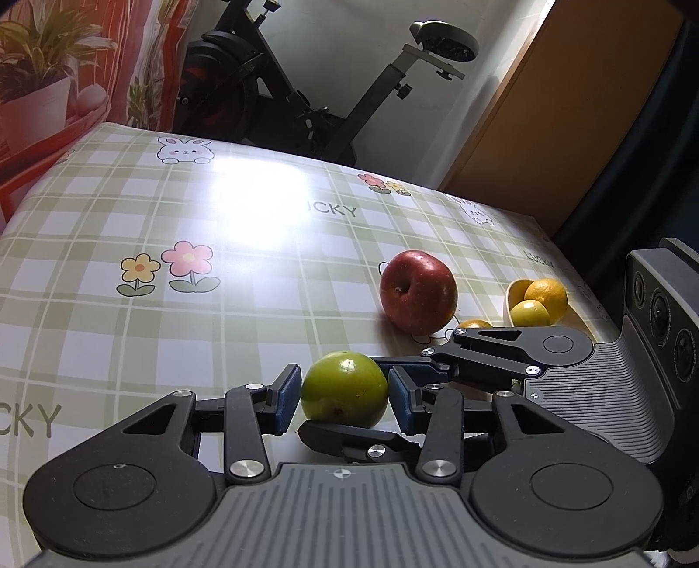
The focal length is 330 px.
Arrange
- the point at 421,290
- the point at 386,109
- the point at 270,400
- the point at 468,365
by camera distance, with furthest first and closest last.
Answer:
the point at 386,109 > the point at 421,290 > the point at 468,365 > the point at 270,400

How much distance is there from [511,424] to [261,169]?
0.35 metres

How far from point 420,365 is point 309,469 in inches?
4.01

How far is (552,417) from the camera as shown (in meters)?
0.07

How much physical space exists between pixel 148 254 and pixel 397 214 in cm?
28.1

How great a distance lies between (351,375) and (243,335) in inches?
3.64

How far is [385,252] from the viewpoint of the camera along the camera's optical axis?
1.036ft

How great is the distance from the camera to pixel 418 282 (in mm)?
221

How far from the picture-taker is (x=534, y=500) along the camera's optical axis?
0.04m

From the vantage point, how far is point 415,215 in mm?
399

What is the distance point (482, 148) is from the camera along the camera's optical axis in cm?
59.5

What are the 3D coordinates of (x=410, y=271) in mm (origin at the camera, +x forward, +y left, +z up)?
(226, -47, 17)

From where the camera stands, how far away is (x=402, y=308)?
228mm

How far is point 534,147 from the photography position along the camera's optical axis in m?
0.56

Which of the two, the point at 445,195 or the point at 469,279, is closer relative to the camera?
the point at 469,279

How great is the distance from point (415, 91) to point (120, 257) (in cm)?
127.8

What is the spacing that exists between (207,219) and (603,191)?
786mm

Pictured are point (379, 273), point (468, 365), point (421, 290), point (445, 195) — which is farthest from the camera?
point (445, 195)

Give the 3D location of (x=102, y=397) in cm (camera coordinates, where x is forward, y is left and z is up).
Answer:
(13.2, 12.7, -5.4)

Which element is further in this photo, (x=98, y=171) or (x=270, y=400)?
(x=98, y=171)

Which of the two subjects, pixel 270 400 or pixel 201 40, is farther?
pixel 201 40

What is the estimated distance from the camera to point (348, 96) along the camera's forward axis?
109.2 cm

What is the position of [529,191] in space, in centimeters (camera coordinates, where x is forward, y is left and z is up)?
(62.7, -42.3, 23.6)
